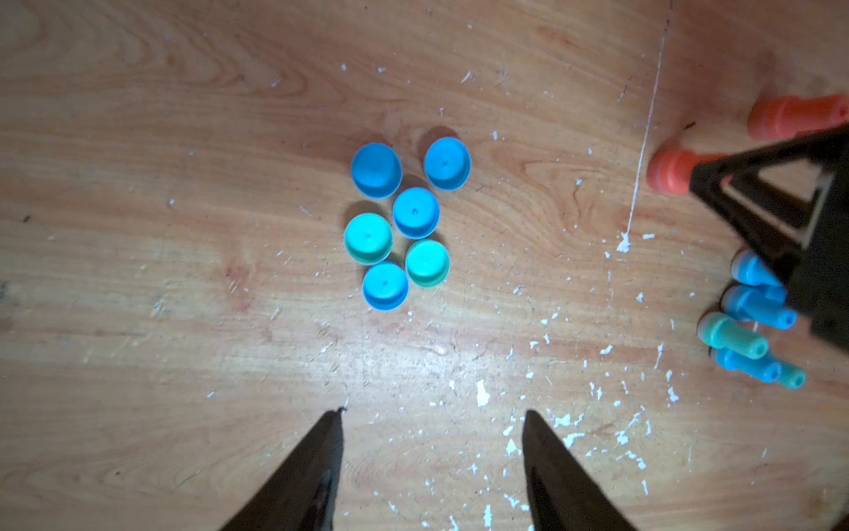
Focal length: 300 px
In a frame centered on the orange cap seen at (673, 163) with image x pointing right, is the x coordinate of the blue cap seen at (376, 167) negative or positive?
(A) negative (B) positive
(A) negative
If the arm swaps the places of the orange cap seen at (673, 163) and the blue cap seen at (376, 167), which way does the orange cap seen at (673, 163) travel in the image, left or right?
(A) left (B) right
(A) left
